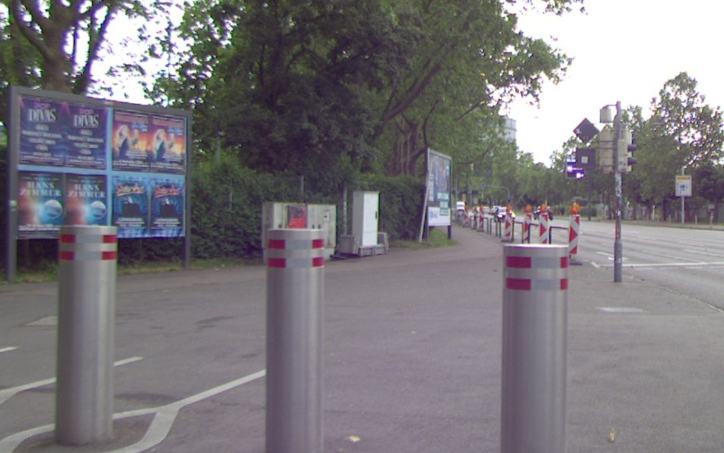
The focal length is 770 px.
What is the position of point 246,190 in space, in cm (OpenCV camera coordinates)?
(-297, -93, 2137)

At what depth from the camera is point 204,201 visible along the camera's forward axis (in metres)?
20.2

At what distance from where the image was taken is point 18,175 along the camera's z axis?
51.3 ft

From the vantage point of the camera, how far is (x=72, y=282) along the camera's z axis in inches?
592

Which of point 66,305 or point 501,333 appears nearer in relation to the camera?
point 501,333

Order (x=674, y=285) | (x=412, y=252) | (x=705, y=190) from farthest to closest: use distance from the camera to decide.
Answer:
(x=705, y=190) → (x=412, y=252) → (x=674, y=285)

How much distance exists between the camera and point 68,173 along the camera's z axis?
1635cm

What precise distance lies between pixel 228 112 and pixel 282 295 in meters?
11.2

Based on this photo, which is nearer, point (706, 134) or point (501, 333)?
point (501, 333)

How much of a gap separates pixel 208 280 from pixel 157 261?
4406mm

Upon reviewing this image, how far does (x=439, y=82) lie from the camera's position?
29.6 metres

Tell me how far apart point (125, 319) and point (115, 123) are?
7.75 metres

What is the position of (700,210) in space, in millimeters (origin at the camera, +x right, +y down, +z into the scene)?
(33182, -1499, 72004)

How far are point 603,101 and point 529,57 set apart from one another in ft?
81.4

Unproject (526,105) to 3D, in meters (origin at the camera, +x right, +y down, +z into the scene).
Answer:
(9.91, -7.01, 45.84)

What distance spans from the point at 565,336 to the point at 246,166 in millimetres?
14231

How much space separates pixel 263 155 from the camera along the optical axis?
2370 centimetres

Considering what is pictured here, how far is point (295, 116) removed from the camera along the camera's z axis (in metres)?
23.5

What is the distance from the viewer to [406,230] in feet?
93.0

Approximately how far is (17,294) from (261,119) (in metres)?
10.2

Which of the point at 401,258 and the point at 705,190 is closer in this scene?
the point at 401,258

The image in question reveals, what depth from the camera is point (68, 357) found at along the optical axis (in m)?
7.87

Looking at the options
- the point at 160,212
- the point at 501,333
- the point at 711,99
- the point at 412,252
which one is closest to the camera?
the point at 501,333
